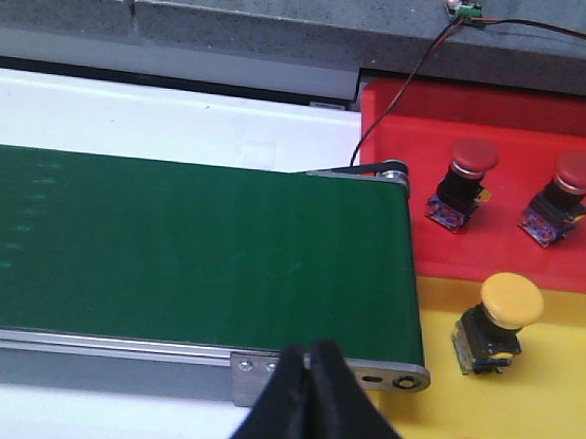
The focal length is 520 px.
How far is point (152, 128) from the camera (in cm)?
51.9
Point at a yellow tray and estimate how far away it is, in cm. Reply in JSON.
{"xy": [566, 413], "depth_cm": 35.6}
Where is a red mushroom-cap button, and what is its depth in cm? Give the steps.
Location: (474, 153)
Endpoints: (453, 154), (497, 154)
Size in pixels = 497 - 453 = 44 px
True size ~ 3.5 cm
Distance from the camera = focal length * true size / size in pixels = 520 * 3.5 / 44 = 41.4 cm
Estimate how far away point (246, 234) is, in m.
0.347
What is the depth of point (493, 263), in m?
0.436
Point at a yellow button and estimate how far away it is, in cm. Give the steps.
Location: (512, 298)
Endpoints: (498, 273), (526, 325)
Size in pixels = sqrt((526 - 498)**2 + (325 - 273)**2) = 59 px
True size ~ 3.6 cm
Distance from the camera = focal length * true size / size in pixels = 520 * 3.6 / 59 = 31.7 cm
